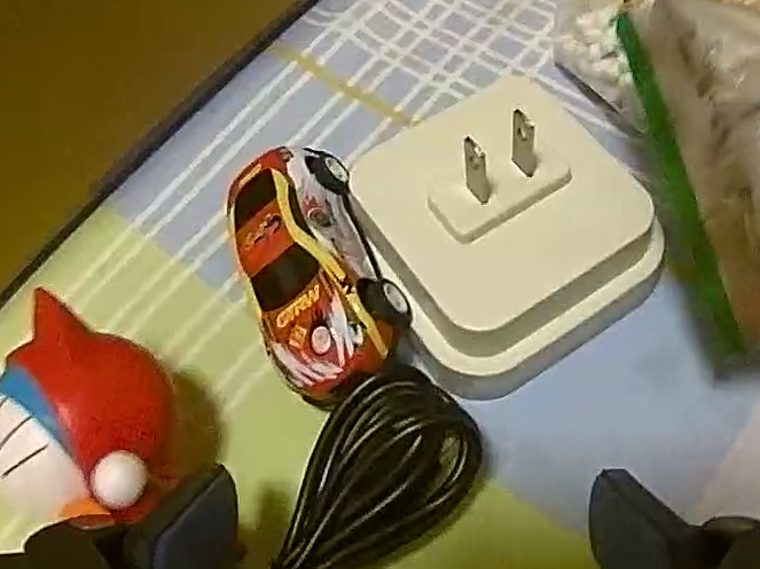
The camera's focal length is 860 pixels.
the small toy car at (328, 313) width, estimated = 2.9 centimetres
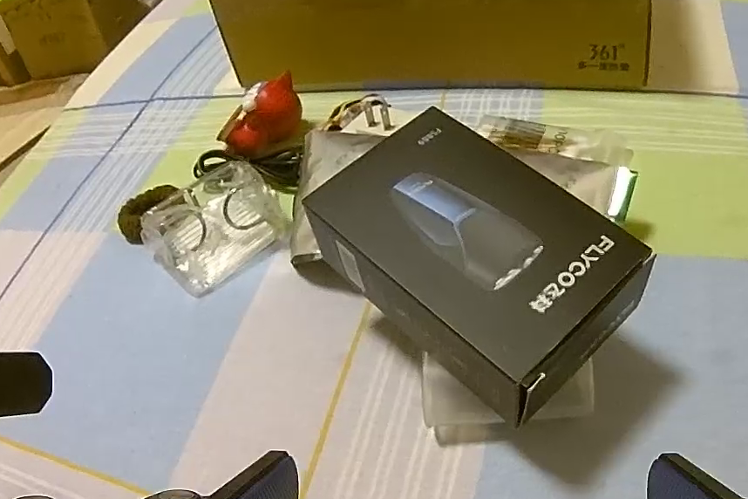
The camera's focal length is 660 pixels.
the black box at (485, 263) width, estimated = 8.6 centimetres
